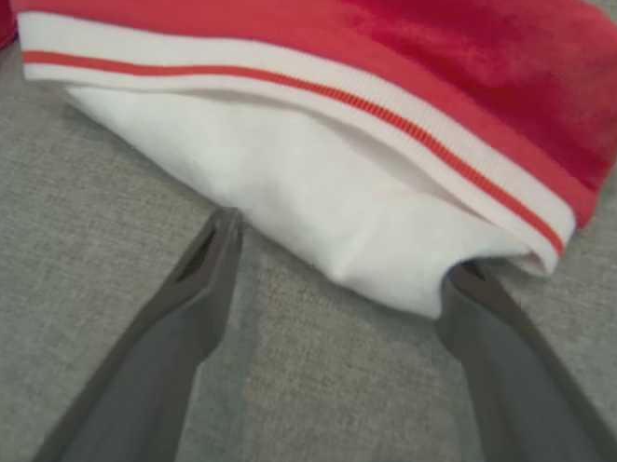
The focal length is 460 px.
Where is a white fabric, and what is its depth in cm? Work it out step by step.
Position in the image: (322, 185)
Opposite edges: (255, 229), (327, 120)
Apparent size = √((327 − 255)² + (229 − 120)²) = 131 px
Physical size ≈ 3.1 cm
Distance = focal length × physical size / apparent size = 460 × 3.1 / 131 = 10.9 cm
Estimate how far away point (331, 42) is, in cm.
11.1
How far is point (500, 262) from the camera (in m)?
0.100
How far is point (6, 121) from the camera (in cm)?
14.5
